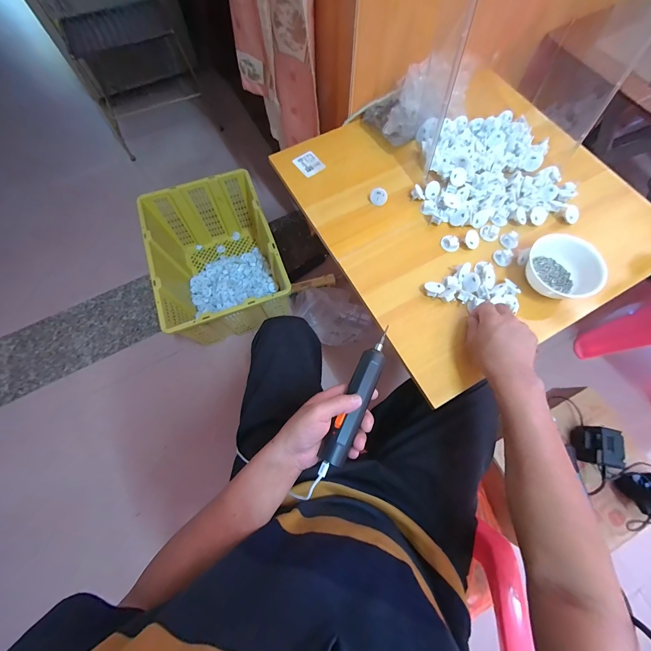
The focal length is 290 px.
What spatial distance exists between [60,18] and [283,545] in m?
1.83

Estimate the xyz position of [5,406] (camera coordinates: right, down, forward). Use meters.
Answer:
(-0.981, 0.247, 0.893)

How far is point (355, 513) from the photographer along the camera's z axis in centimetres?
44.0

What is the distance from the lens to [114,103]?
1.32 meters

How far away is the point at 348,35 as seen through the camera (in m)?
0.53

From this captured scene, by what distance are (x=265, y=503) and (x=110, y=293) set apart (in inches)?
41.52

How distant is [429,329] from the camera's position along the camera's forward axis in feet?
1.59

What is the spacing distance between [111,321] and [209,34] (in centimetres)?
142.8

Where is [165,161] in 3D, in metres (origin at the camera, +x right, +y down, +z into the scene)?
(-0.755, -0.776, 1.377)

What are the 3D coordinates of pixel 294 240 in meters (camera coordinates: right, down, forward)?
(-0.119, -0.331, 1.136)

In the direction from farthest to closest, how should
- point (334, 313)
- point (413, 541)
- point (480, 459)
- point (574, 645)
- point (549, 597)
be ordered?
point (334, 313), point (480, 459), point (413, 541), point (549, 597), point (574, 645)

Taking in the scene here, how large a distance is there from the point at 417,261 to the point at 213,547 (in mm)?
511

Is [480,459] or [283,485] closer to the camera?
[283,485]

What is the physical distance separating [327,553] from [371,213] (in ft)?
1.77

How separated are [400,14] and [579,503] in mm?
787

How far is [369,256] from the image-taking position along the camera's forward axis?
540 mm

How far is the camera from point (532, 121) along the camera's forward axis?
633 mm

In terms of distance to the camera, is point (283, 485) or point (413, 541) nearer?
point (283, 485)

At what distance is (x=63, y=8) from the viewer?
3.727 feet

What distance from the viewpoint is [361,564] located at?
0.32 metres

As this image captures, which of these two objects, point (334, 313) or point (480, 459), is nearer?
point (480, 459)

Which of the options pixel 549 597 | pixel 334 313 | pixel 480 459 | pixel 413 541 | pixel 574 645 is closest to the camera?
pixel 574 645

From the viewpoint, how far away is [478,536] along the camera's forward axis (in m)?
0.44
